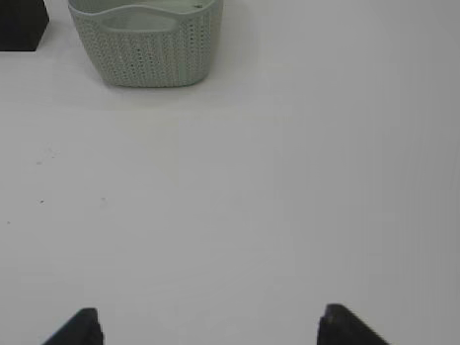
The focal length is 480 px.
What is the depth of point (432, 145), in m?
0.461
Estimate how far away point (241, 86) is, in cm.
52.8
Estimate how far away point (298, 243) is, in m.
0.399
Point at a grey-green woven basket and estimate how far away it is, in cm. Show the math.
Position in the image: (145, 44)
Opposite edges: (82, 43), (216, 43)
Size in the image = 216 − 82 = 134 px
Physical size ≈ 13.6 cm
Distance from the camera = focal length × physical size ÷ size in the image = 480 × 13.6 ÷ 134 = 48.7 cm
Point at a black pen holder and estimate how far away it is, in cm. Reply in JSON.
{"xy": [1, 22], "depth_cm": 55.8}
